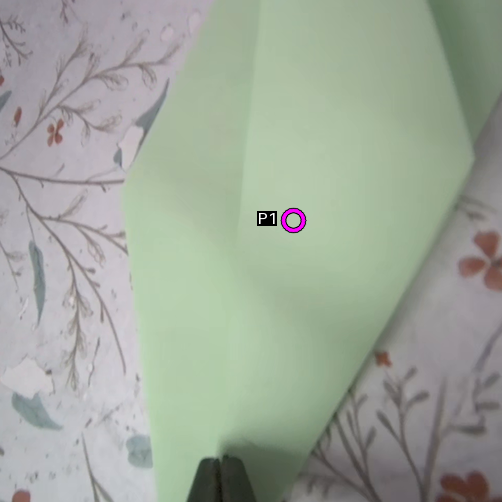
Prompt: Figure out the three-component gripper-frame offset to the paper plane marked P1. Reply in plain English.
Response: For the jaws to reach the paper plane marked P1, they need to travel 0.8in right, 2.3in up and 1.2in forward.

